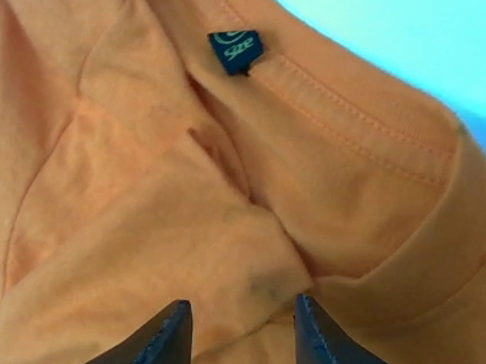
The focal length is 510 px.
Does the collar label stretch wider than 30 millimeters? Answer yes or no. No.
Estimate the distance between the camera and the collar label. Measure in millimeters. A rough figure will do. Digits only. 157
